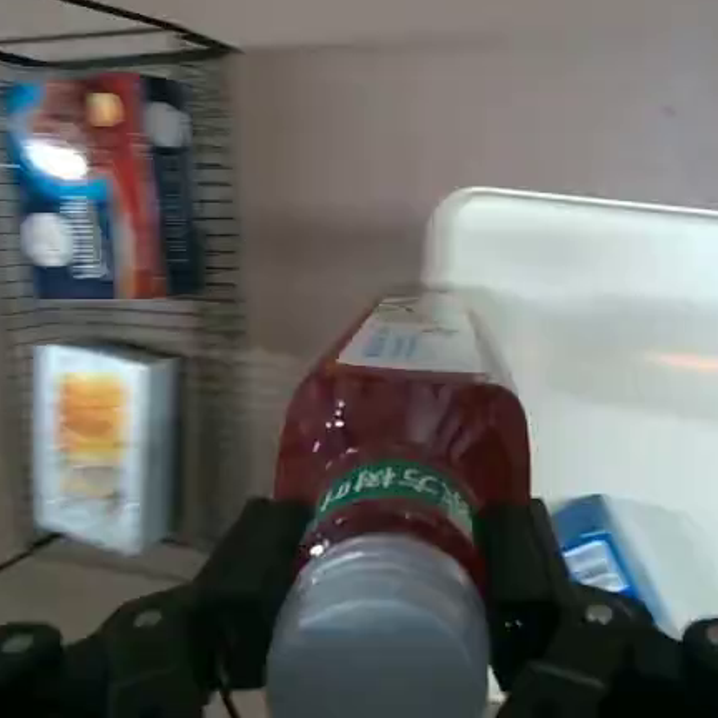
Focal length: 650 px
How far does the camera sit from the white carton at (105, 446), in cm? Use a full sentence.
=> The depth of the white carton at (105, 446) is 49.6cm.
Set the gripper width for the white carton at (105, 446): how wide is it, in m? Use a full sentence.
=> The physical width of the white carton at (105, 446) comes out to 0.115m.
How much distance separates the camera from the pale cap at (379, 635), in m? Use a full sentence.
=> Measured from the camera, the pale cap at (379, 635) is 0.096m away.
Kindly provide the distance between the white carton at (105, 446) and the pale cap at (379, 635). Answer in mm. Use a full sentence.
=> The distance separating the white carton at (105, 446) and the pale cap at (379, 635) is roughly 473mm.
